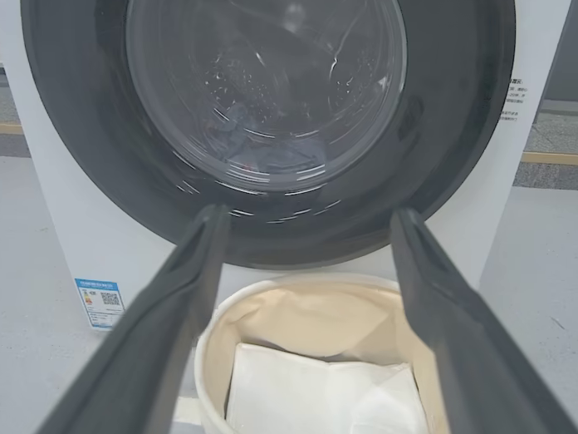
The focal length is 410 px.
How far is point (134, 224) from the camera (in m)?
0.586
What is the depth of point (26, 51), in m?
0.458
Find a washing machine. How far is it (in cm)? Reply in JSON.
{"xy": [278, 42], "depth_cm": 48.8}
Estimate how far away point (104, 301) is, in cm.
68.0
